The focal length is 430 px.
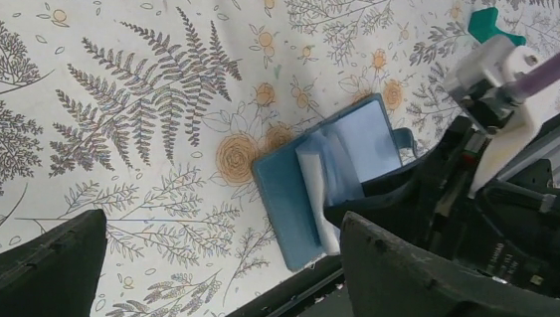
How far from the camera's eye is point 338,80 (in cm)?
39.4

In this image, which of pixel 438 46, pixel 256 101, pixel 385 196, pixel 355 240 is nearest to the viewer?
pixel 355 240

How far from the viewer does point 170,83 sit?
29.6 centimetres

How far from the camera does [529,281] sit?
255 millimetres

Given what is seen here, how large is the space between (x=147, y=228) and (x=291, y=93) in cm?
16.2

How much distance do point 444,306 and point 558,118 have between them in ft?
2.272

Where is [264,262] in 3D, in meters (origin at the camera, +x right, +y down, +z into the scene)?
(-0.014, 0.086, 0.350)

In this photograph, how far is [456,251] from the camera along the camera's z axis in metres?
0.267

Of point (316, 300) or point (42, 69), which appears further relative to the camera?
point (316, 300)

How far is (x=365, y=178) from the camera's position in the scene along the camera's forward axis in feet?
1.314

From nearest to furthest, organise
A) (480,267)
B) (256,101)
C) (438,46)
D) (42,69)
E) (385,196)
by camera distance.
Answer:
(42,69) < (480,267) < (385,196) < (256,101) < (438,46)

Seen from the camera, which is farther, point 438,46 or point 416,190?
point 438,46

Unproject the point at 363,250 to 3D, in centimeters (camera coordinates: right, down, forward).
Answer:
(2.4, 2.7, 12.7)

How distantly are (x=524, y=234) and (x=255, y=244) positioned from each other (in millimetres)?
182

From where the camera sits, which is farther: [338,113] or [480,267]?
[338,113]

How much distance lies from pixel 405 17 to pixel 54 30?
335 millimetres

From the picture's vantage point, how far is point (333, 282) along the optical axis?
40.2cm

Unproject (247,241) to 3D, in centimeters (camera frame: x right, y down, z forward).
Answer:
(-2.7, 6.7, 33.9)

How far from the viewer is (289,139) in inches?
14.27

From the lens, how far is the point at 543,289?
0.825 ft

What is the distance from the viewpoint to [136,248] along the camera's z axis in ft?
0.933

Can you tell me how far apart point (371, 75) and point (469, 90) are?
202mm

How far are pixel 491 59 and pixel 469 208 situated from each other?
0.081 metres
